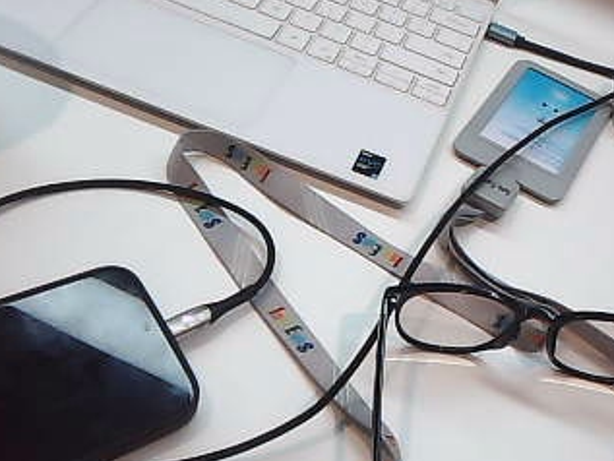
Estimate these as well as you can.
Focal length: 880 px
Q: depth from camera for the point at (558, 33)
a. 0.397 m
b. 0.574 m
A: b
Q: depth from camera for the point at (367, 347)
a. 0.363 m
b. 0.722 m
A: a
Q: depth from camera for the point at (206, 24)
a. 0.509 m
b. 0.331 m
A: a
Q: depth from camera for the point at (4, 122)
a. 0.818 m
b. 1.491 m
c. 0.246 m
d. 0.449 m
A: d
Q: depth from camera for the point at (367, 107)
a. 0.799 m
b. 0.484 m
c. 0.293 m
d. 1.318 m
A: b
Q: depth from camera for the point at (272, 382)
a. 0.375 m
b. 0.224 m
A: a
